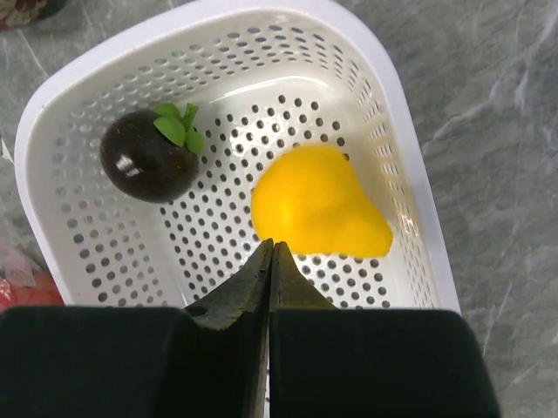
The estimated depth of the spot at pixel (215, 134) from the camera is 0.267 m.
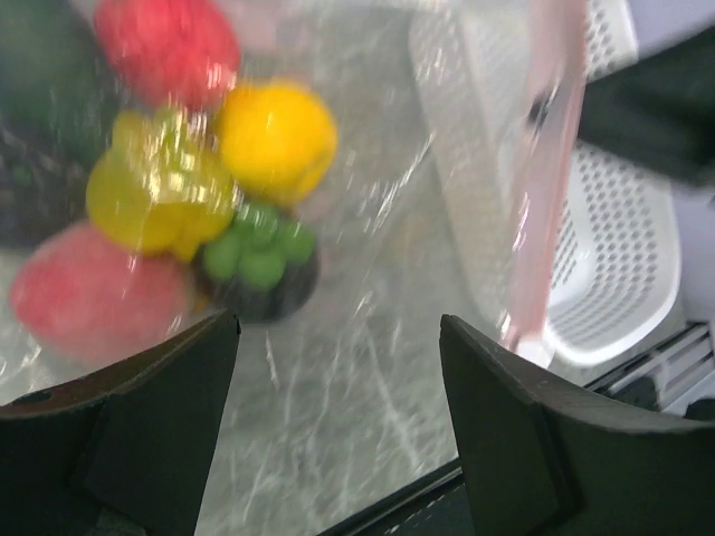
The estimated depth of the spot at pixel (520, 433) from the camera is 0.077 m.
